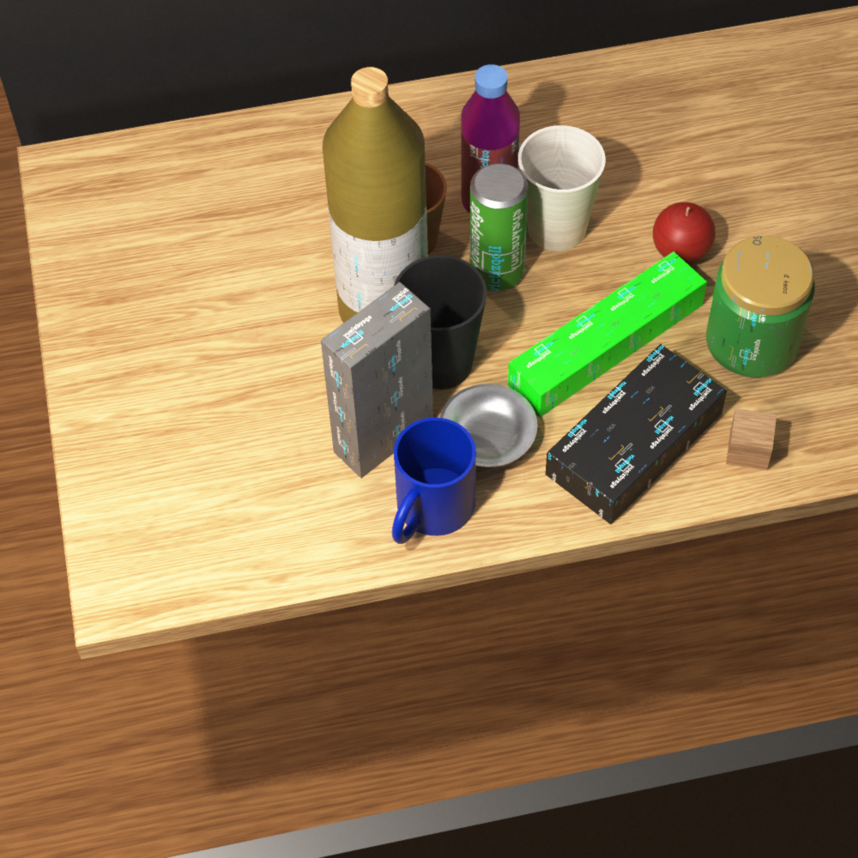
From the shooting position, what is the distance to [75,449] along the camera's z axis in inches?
66.10

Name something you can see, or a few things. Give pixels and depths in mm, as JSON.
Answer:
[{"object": "can", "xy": [498, 225], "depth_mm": 1676}, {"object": "mug", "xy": [433, 464], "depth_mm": 1651}]

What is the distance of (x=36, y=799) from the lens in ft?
7.970

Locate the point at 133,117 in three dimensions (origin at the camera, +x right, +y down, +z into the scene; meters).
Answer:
(-0.331, -0.349, 2.040)

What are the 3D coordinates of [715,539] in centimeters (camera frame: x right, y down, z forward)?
(41.2, 15.9, 262.3)

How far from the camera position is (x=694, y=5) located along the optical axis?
207.9 centimetres

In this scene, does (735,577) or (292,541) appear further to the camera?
(735,577)

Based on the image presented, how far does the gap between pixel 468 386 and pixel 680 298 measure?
0.216m

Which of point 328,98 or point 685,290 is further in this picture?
point 328,98

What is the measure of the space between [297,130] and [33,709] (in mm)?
1012

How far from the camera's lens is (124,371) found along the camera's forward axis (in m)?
1.724

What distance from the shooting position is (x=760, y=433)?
163.2 cm

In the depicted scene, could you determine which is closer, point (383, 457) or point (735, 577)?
point (383, 457)

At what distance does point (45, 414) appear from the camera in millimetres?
2756

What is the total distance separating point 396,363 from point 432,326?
0.169m

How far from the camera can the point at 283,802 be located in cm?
242.1

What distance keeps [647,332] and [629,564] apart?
0.938m

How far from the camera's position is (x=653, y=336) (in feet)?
5.671
